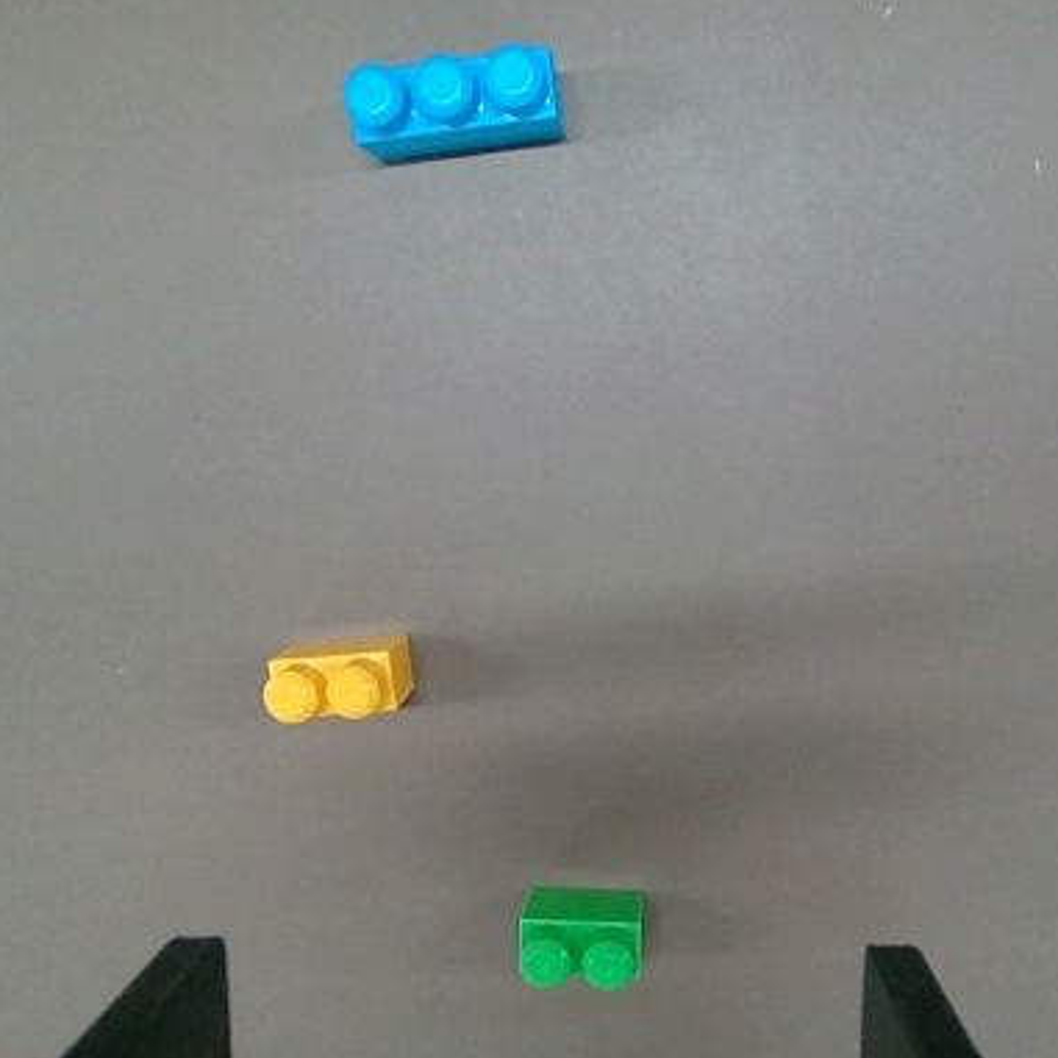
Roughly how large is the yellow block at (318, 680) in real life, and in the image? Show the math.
Actual span: about 7.1 cm
Edges: (266, 685), (413, 673)
Span in the image = sqrt((413 - 266)^2 + (685 - 673)^2) = 147 px
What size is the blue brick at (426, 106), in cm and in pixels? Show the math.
Actual span: about 9.6 cm
Edges: (350, 117), (559, 89)
Span in the image = sqrt((559 - 350)^2 + (117 - 89)^2) = 211 px
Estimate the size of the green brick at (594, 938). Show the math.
Actual span: about 6.2 cm
Edges: (519, 935), (641, 941)
Span in the image = sqrt((641 - 519)^2 + (941 - 935)^2) = 122 px
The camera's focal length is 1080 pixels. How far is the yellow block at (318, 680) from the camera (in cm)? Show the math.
Distance = focal length * actual span / span in the image = 1080 * 7.1 / 147 = 52.2 cm
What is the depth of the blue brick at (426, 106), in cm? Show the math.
Distance = focal length * actual span / span in the image = 1080 * 9.6 / 211 = 49.1 cm
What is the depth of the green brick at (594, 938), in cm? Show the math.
Distance = focal length * actual span / span in the image = 1080 * 6.2 / 122 = 54.9 cm
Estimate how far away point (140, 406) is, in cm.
55.6
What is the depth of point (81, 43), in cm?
52.8
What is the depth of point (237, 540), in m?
0.56
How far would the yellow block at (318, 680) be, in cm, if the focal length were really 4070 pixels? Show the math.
Distance = focal length * actual span / span in the image = 4070 * 7.1 / 147 = 196.6 cm
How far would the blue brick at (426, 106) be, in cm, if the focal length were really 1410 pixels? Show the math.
Distance = focal length * actual span / span in the image = 1410 * 9.6 / 211 = 64.2 cm
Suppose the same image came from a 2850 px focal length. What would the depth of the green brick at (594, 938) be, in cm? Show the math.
Distance = focal length * actual span / span in the image = 2850 * 6.2 / 122 = 144.8 cm
